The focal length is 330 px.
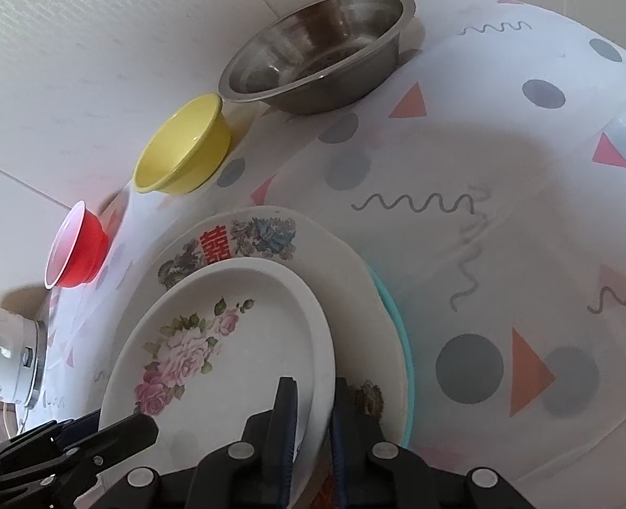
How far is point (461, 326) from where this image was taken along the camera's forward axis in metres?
0.129

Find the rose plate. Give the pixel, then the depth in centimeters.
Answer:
(222, 344), 16.7 centimeters

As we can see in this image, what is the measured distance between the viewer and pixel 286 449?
0.077m

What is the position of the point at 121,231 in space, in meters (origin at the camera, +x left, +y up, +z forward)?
(0.212, 0.031, 0.320)

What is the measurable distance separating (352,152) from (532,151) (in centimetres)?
11.0

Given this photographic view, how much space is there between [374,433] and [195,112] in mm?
310

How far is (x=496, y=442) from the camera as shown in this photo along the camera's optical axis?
0.327 feet

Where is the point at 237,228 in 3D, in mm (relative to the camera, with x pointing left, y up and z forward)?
(40, 14, 171)

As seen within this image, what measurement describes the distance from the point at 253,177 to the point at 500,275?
0.587 ft

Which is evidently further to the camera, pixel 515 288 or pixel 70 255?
pixel 70 255

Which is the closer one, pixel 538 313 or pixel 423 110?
pixel 538 313

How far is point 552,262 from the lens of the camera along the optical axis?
0.118 m

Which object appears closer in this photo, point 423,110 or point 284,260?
point 284,260

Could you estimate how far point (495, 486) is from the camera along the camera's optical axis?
0.181 feet

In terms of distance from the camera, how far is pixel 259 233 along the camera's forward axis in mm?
167

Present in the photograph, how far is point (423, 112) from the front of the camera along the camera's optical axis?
187 millimetres

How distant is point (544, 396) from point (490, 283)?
5.5 centimetres

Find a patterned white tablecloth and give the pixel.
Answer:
(557, 226)

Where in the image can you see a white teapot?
[0,354]

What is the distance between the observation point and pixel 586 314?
102 millimetres
